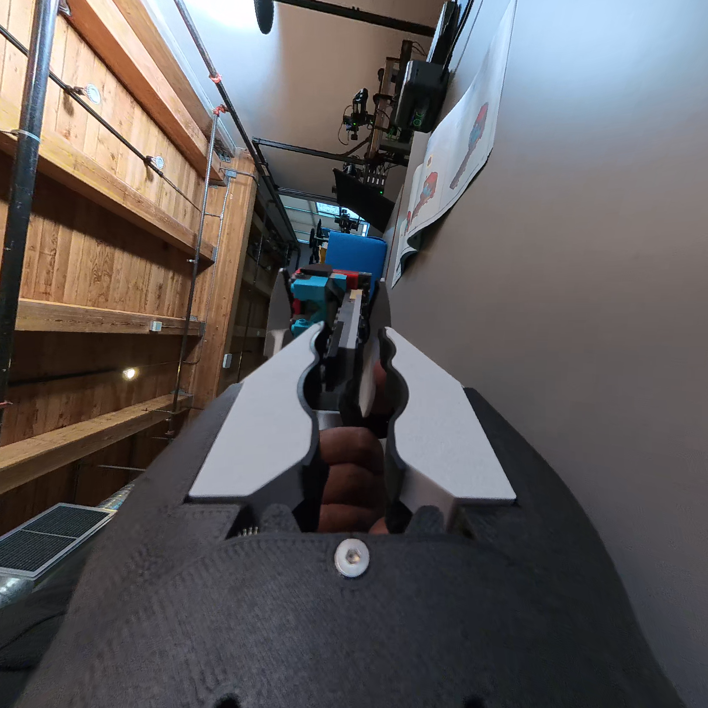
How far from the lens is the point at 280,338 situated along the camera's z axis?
0.187 m

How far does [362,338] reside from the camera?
0.564 feet

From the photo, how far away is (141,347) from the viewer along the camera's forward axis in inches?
153.28

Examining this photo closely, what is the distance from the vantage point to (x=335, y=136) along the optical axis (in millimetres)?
3865

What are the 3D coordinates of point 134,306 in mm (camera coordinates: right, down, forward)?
(-2701, -582, 3648)

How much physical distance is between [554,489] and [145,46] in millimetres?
4749

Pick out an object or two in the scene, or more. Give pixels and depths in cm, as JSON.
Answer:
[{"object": "beam", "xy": [350, 325], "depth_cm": 13.5}, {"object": "open instruction booklet", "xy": [460, 153], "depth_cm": 28.8}]

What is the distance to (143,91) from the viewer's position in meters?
2.982

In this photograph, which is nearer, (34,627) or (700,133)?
(700,133)

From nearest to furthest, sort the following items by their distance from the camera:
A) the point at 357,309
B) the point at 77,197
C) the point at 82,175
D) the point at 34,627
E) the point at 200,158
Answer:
the point at 357,309 < the point at 34,627 < the point at 82,175 < the point at 77,197 < the point at 200,158

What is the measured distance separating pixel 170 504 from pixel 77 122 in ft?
13.015

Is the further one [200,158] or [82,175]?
[200,158]

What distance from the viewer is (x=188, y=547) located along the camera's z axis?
0.055 meters

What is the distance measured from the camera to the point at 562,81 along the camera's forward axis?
0.143m

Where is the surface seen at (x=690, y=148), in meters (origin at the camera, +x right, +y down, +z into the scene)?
(0.089, -0.054, 0.079)

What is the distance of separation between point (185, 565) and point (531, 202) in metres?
0.191

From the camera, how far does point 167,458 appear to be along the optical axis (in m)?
0.070

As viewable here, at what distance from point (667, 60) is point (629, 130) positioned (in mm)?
17
